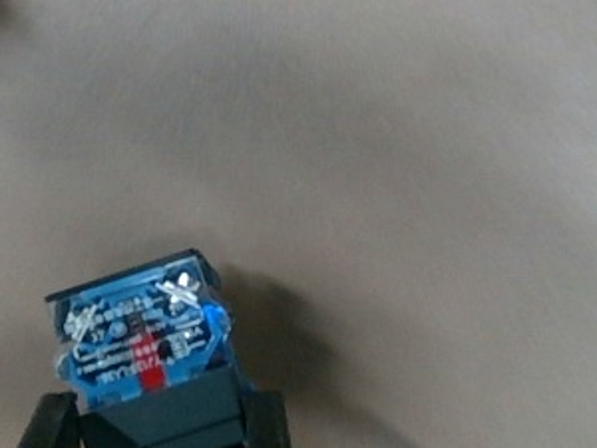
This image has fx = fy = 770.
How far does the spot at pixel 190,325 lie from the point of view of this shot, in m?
The camera is 0.158 m from the spot at pixel 190,325.
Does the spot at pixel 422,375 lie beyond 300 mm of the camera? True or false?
False.
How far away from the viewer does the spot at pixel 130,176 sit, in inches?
The depth is 7.7 in.
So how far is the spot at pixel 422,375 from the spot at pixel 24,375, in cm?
The distance is about 10.5 cm.
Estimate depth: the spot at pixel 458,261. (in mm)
181 mm from the camera.
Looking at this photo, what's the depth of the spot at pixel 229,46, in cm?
Its depth is about 18.7 cm.
